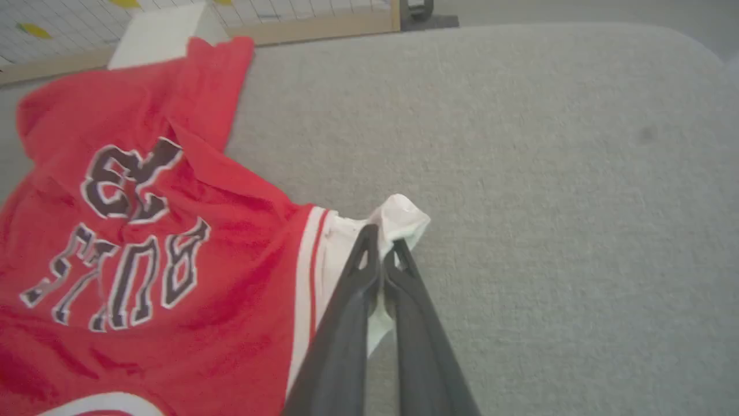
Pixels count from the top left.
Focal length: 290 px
Identify the one closer to the camera: point 309,116 or point 579,170.

point 579,170

Now find how far point 411,75 is from point 549,74. In mm, please.

Straight line: 113 mm.

Point 638,117 — depth in mm?

215 mm or so.

the depth at point 258,209 in mm?

Depth: 205 mm.

From the camera, how far is point 411,75 in mm?

Approximately 246 mm.

how far point 258,209 from point 638,117
In mm, please.

Straight line: 298 mm.

Does point 110,278 lie farther from the camera than point 549,74? True or false?

false

